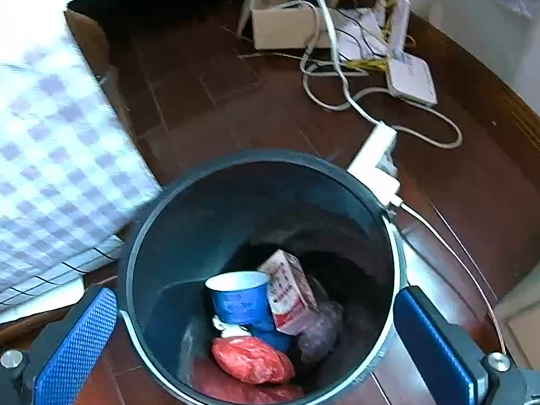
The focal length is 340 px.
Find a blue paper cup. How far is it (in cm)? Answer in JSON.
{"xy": [239, 294], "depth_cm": 40.8}
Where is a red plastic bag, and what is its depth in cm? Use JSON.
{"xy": [248, 359], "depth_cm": 34.8}
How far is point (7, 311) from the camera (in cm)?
39.1
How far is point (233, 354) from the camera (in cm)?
35.2
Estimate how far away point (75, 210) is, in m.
0.286
